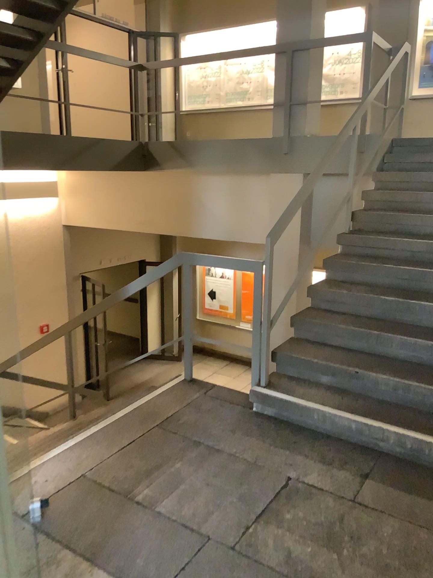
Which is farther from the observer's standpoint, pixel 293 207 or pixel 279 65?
pixel 279 65

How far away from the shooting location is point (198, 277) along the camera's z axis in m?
3.33

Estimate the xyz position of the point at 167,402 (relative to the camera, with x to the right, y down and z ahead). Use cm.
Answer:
(-31, 77, 311)

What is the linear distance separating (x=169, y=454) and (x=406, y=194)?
2.94m

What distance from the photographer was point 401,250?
3.63 m

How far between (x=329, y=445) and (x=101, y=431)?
50.5 inches

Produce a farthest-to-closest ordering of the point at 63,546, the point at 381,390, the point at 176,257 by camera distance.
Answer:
the point at 176,257, the point at 381,390, the point at 63,546

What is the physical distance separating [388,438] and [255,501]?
839 millimetres

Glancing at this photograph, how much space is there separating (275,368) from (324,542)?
1.28m

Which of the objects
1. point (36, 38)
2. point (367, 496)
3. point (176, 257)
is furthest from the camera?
point (36, 38)

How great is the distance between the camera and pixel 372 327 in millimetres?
3215

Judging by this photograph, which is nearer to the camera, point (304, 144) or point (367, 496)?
point (367, 496)

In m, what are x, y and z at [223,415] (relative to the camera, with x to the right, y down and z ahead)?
(0.05, 0.81, 2.96)

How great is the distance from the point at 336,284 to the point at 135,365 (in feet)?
5.30

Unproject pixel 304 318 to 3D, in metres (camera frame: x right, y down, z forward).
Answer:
(0.63, 0.25, 3.44)

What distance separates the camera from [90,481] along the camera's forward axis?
7.61 ft

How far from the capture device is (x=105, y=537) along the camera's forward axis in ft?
6.48

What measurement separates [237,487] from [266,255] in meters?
1.36

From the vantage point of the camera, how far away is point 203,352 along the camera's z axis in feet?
11.5

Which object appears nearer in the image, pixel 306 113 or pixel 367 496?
pixel 367 496

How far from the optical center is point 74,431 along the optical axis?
2.72 meters

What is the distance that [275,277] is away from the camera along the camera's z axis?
3.12m

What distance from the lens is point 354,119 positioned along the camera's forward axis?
399 cm
